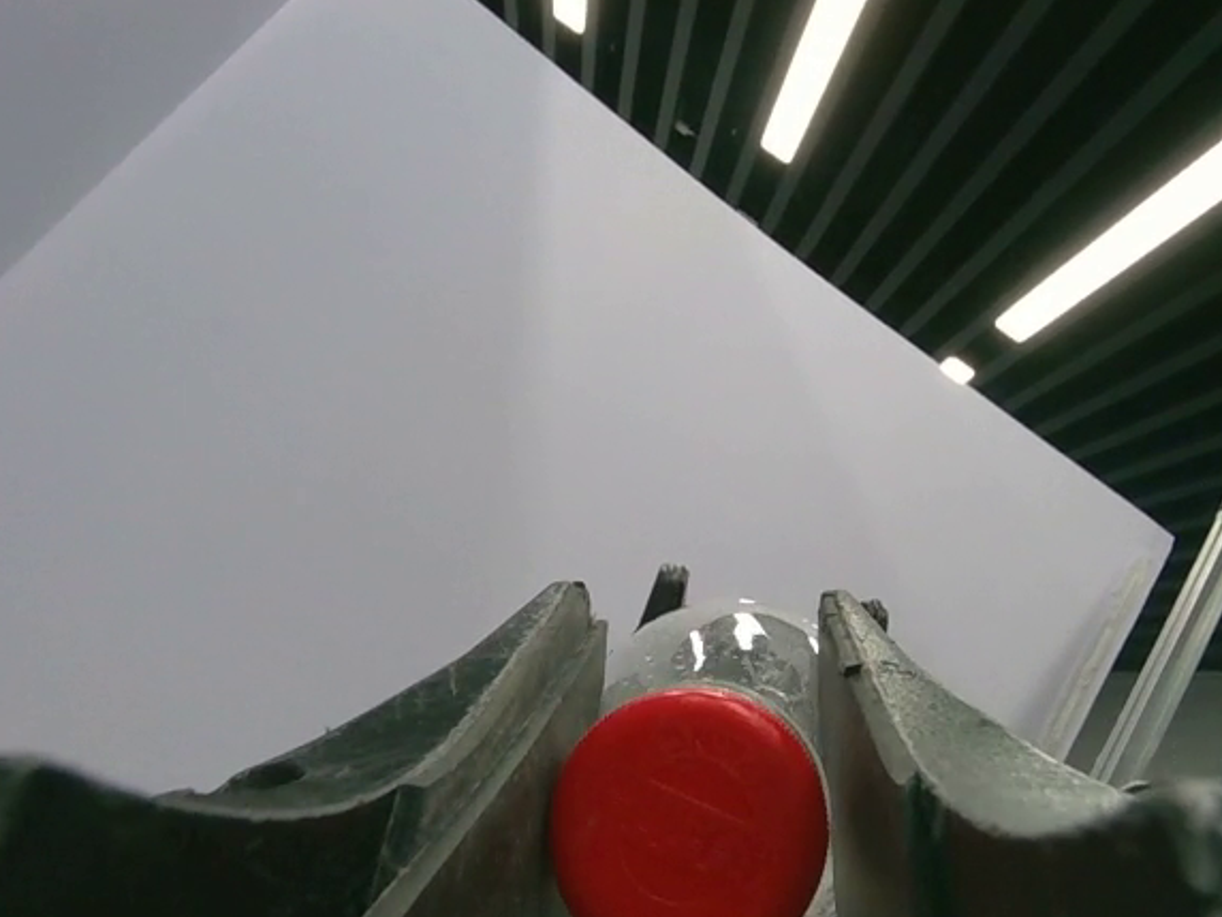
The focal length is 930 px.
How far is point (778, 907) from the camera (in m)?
0.10
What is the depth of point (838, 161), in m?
3.43
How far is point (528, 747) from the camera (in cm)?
9.5
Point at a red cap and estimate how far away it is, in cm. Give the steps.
Position in the image: (686, 796)
Opposite edges: (552, 853), (825, 816)
Size in pixels = sqrt((825 - 552)^2 + (853 - 816)^2) = 275 px
Real size ≈ 3.0 cm
Depth = focal length * real size / size in pixels = 930 * 3.0 / 275 = 10.1 cm
